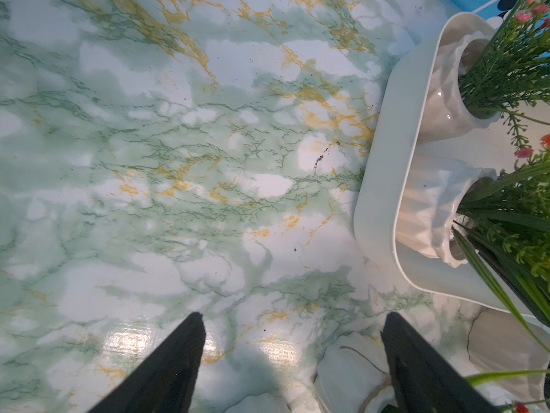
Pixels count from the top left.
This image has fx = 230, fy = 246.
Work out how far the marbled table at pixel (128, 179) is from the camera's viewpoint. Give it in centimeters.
About 20.1 centimeters from the camera.
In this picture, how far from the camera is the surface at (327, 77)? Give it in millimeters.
Around 245 millimeters.
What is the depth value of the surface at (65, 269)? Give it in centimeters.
I'd estimate 19.4 centimeters.
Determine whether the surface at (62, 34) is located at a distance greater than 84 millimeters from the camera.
yes
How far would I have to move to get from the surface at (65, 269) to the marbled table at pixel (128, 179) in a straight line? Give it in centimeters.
Estimated: 7.9 centimeters.
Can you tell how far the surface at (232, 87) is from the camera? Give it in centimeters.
Somewhere near 21.8 centimeters.
